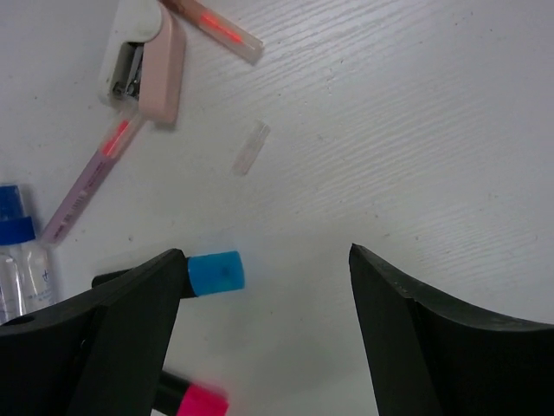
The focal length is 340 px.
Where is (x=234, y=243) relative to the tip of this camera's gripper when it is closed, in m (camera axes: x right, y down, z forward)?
(-0.025, 0.003, 0.081)

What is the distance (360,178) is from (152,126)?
0.450 feet

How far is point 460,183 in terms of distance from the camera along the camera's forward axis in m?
0.213

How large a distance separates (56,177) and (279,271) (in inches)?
6.46

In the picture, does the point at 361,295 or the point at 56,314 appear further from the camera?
the point at 361,295

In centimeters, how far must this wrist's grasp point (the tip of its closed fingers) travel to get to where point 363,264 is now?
4.3

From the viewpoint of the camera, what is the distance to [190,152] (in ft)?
0.725

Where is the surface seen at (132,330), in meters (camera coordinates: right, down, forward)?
(-0.042, 0.034, 0.096)

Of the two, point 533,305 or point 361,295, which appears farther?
point 533,305

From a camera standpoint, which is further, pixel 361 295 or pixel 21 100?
pixel 21 100

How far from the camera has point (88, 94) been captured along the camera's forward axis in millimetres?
219

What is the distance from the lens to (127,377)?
0.094 m

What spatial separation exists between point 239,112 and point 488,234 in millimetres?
177

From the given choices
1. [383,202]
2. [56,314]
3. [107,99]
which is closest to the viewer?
[56,314]

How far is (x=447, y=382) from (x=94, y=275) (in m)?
0.241

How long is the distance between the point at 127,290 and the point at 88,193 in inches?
6.32

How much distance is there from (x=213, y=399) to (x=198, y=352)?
35 mm

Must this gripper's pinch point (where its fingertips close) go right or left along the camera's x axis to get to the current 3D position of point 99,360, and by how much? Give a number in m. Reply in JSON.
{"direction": "left", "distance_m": 0.037}

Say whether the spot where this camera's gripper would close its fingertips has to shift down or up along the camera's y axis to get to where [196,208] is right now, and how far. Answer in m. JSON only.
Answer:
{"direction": "up", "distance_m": 0.020}

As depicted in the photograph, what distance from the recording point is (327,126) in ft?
0.697

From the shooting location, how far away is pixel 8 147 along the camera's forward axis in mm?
229

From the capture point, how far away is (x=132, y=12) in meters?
0.183

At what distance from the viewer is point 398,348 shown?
0.293ft

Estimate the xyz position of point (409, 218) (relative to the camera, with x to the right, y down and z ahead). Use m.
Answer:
(0.084, 0.005, 0.219)

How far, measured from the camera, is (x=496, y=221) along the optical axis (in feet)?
0.707

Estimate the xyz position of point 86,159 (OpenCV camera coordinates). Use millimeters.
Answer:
(-128, -34, 227)

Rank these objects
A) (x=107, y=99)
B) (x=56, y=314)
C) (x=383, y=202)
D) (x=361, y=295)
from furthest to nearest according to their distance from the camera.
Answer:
1. (x=383, y=202)
2. (x=107, y=99)
3. (x=361, y=295)
4. (x=56, y=314)
